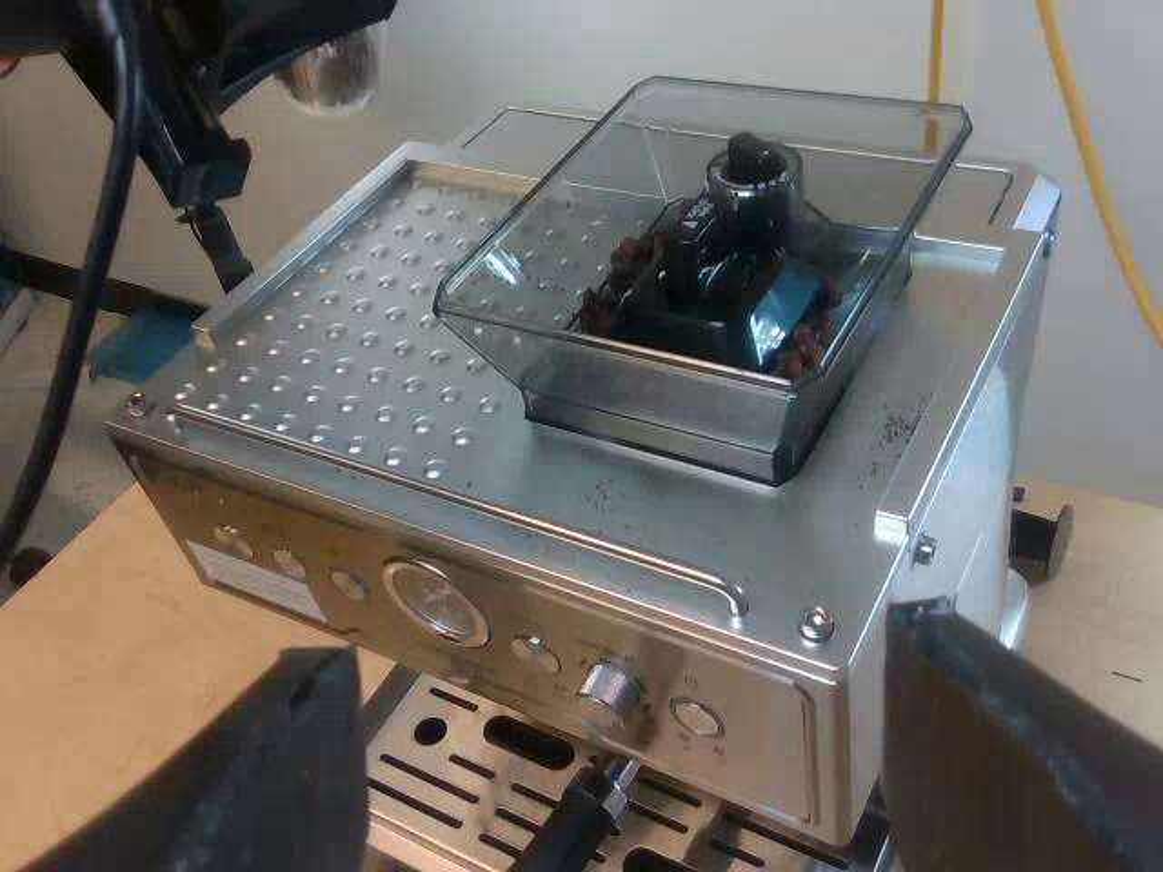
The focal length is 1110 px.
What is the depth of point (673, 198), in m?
0.461
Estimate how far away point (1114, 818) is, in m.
0.072
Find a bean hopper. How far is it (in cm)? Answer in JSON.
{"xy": [727, 273], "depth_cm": 38.3}
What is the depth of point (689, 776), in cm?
39.2
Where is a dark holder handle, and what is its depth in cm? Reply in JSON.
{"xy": [567, 836], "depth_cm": 46.1}
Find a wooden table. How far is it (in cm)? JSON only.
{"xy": [91, 618], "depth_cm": 81.9}
